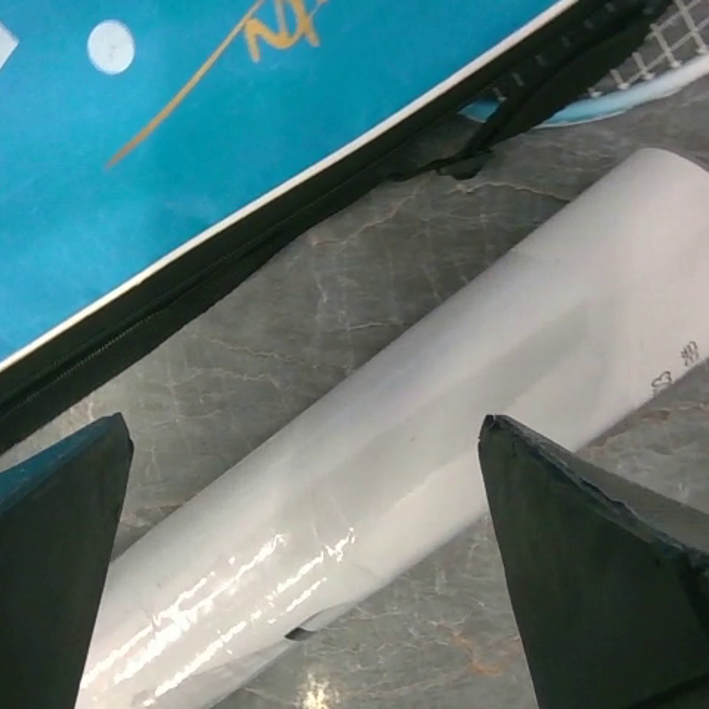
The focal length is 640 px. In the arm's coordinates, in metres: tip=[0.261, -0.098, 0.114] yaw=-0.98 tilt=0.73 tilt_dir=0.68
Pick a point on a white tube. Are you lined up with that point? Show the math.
White tube: at (646, 276)
Spot straight below the gripper: (328, 355)
Offset right in the image ≈ 0.101 m
Offset up in the image ≈ 0.034 m
Image right, in the arm's axes = (cos(yaw), sin(yaw)) = (cos(-0.98), sin(-0.98)) = (0.557, -0.830)
Image up, in the arm's axes = (-sin(yaw), cos(yaw)) = (0.830, 0.557)
Move = offset right × image right + offset up × image up = 0.101 × (0.557, -0.830) + 0.034 × (0.830, 0.557) = (0.084, -0.065) m
Target = tip + move = (0.261, -0.098) + (0.084, -0.065) = (0.345, -0.163) m
Length of the move = √(0.084² + (-0.065)²) = 0.106 m
Lined up (within 0.02 m)? 0.106 ≥ 0.02, so no
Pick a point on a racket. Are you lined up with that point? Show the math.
Racket: at (706, 30)
Spot straight below the gripper: (328, 355)
Offset right in the image ≈ 0.129 m
Offset up in the image ≈ 0.115 m
Image right, in the arm's axes = (cos(yaw), sin(yaw)) = (cos(-0.98), sin(-0.98)) = (0.557, -0.830)
Image up, in the arm's axes = (-sin(yaw), cos(yaw)) = (0.830, 0.557)
Move = offset right × image right + offset up × image up = 0.129 × (0.557, -0.830) + 0.115 × (0.830, 0.557) = (0.167, -0.043) m
Target = tip + move = (0.261, -0.098) + (0.167, -0.043) = (0.428, -0.141) m
Length of the move = √(0.167² + (-0.043)²) = 0.172 m
Lined up (within 0.02 m)? 0.172 ≥ 0.02, so no
